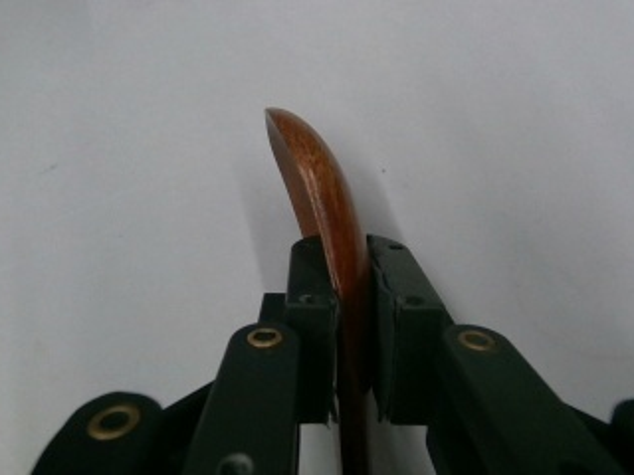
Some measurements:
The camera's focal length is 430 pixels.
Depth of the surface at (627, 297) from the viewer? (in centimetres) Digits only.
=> 10.7
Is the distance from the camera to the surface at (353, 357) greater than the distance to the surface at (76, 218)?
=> Nope.
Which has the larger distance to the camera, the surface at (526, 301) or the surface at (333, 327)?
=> surface at (526, 301)
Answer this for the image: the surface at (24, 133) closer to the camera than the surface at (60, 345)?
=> Nope.
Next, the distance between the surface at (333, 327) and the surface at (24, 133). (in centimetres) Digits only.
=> 13.1
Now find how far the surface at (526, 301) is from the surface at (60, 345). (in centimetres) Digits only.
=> 12.3
